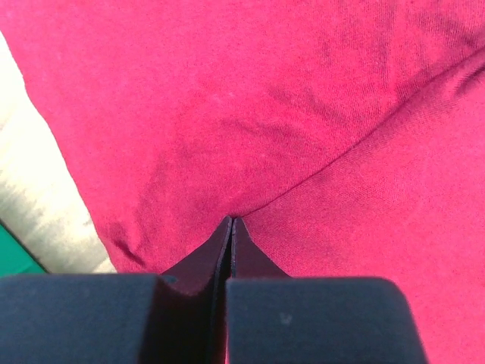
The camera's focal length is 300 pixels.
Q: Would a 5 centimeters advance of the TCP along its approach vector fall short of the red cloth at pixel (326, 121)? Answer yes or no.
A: no
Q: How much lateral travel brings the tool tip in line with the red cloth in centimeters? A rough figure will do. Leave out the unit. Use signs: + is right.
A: +4
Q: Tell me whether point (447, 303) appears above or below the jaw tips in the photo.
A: below
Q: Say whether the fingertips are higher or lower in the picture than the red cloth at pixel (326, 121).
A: lower
